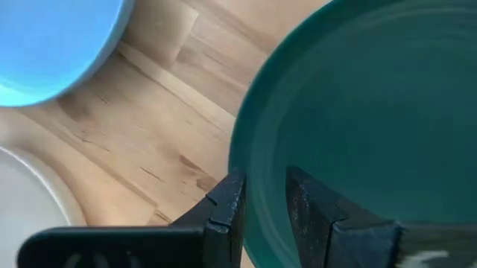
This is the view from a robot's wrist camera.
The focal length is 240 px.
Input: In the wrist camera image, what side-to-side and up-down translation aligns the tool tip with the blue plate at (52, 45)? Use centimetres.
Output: 15 centimeters left, 6 centimeters up
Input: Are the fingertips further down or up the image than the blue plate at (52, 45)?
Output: down
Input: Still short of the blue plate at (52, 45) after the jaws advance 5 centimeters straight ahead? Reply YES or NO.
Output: YES
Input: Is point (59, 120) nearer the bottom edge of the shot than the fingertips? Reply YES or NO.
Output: NO
